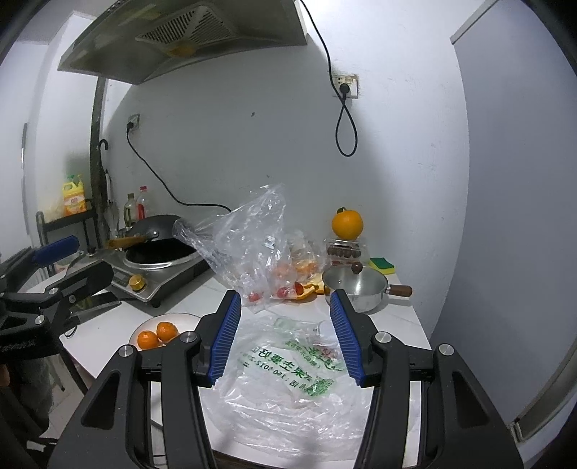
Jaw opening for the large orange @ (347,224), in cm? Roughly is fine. Around 10 cm, I'd say.
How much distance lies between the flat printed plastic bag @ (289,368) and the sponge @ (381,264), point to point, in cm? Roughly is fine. It comes to 51 cm.
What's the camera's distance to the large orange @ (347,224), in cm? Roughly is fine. 62 cm.
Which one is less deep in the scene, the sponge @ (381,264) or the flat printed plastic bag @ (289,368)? The flat printed plastic bag is closest.
